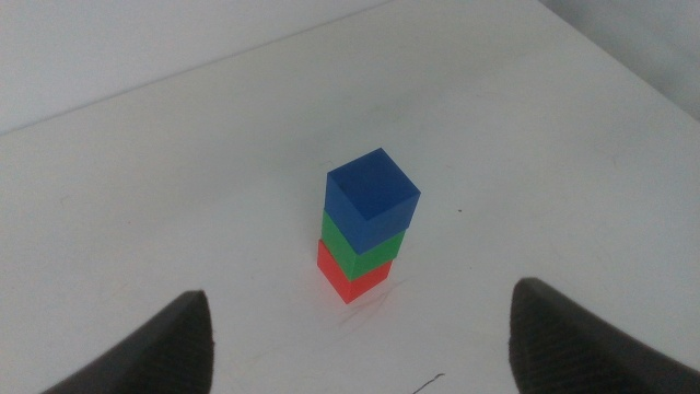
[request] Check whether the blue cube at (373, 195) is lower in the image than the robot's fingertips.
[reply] no
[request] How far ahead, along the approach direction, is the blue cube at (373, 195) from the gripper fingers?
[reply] 229 mm
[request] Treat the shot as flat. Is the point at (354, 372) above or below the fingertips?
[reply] below
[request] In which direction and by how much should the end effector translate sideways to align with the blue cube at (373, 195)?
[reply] right by 13 mm
